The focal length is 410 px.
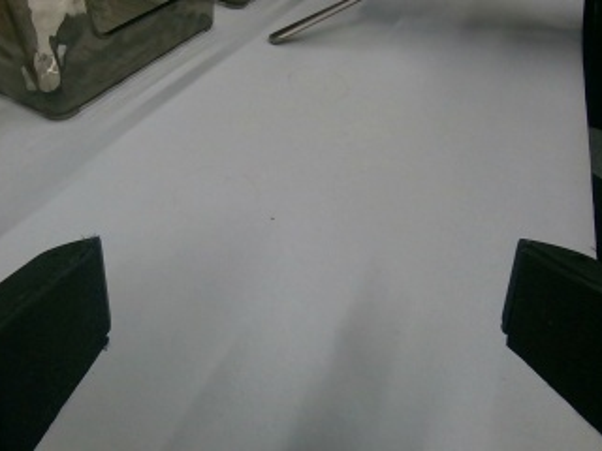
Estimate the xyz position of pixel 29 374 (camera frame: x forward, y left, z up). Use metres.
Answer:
(0.060, 0.042, -0.023)

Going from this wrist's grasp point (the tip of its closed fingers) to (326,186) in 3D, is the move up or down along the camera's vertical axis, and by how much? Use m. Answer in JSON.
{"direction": "up", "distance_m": 0.027}

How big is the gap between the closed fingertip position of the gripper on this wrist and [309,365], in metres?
0.052

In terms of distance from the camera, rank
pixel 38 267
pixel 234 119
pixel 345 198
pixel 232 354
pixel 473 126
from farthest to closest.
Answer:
pixel 473 126 > pixel 234 119 > pixel 345 198 > pixel 232 354 > pixel 38 267

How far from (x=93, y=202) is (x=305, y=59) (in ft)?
0.591

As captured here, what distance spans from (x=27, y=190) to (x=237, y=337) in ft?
0.378

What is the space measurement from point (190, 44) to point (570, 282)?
27.0 centimetres

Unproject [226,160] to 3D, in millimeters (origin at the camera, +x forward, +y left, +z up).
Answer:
(205, 38, 33)

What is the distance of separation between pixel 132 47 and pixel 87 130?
0.059m

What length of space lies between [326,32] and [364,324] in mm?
243

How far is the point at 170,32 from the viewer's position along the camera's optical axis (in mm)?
250

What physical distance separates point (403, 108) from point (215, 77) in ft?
0.394

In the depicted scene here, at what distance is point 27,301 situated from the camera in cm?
5.9

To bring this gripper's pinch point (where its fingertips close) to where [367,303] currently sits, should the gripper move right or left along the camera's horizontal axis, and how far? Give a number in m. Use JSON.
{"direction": "right", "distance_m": 0.026}

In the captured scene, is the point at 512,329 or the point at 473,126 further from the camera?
the point at 473,126

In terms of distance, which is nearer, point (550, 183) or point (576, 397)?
point (576, 397)

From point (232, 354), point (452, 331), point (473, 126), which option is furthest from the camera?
point (473, 126)

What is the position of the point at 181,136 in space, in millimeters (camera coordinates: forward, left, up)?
(211, 63, 47)

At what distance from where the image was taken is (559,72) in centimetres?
33.2

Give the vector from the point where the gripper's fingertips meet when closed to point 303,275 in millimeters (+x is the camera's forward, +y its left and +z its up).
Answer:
(55, 0, -13)

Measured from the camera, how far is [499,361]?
6.29 inches

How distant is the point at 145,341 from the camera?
0.139 metres

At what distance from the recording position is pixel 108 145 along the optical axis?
0.648ft

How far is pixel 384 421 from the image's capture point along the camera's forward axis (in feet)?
0.451

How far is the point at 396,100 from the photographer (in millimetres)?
268

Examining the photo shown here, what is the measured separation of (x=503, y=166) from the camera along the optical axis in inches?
9.47

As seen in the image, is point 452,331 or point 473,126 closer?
point 452,331
